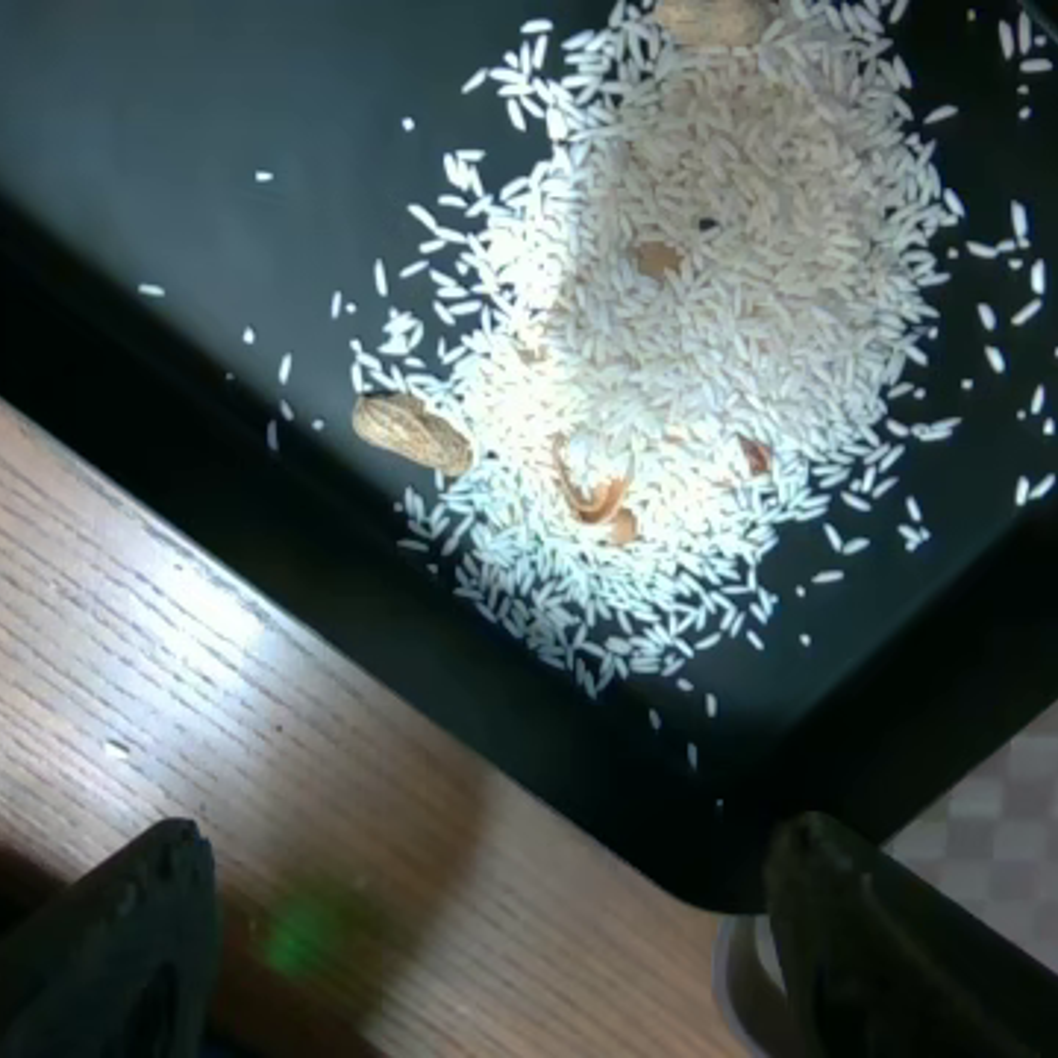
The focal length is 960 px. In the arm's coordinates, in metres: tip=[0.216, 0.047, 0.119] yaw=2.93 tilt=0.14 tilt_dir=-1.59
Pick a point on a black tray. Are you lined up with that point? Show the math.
Black tray: at (10, 174)
Going straight down, the gripper lands at: (495, 504)
Offset right in the picture ≈ -0.104 m
Offset up in the picture ≈ 0.071 m
Picture right, in the arm's axes = (cos(yaw), sin(yaw)) = (cos(2.93), sin(2.93)) = (-0.978, 0.210)
Picture up, in the arm's axes = (-sin(yaw), cos(yaw)) = (-0.210, -0.978)
Move = offset right * picture right + offset up * picture up = -0.104 * (-0.978, 0.210) + 0.071 * (-0.210, -0.978) = (0.087, -0.091) m
New position = tip + move = (0.216, 0.047) + (0.087, -0.091) = (0.303, -0.044) m
Distance to move = sqrt(0.087^2 + (-0.091)^2) = 0.126 m
Lined up (within 0.02 m)? 0.126 >= 0.02, so no
